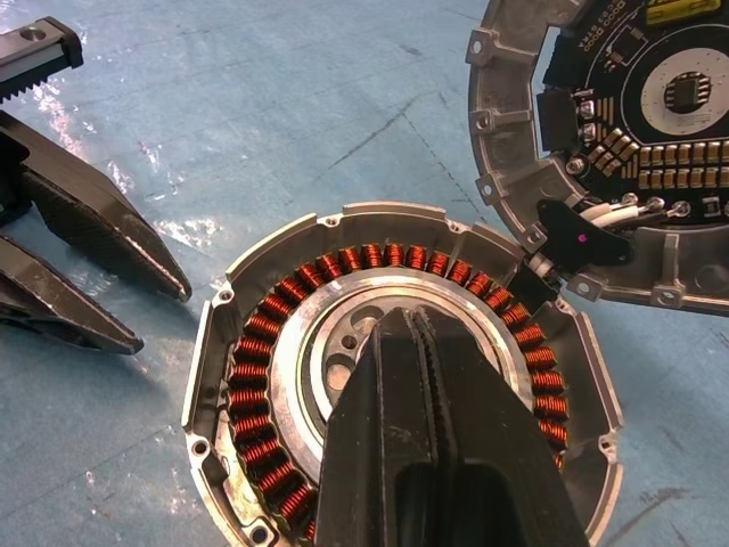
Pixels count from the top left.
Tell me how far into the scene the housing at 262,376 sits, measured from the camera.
The camera is 10.7 cm from the housing at 262,376.
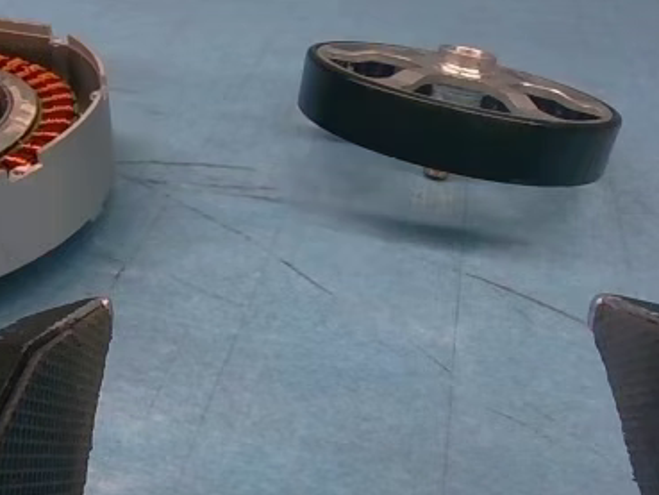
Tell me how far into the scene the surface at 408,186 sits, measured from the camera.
The camera is 21.6 cm from the surface at 408,186.
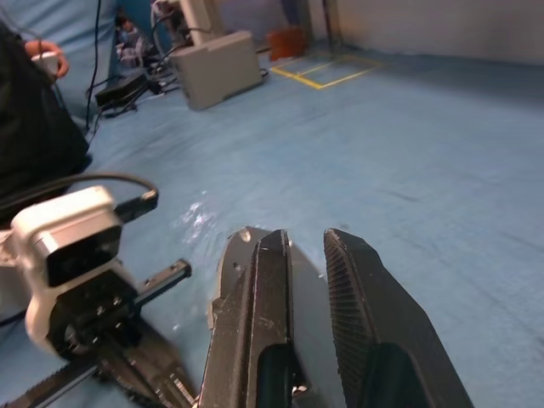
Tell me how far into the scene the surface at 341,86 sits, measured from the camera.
The camera is 64.1 cm from the surface at 341,86.
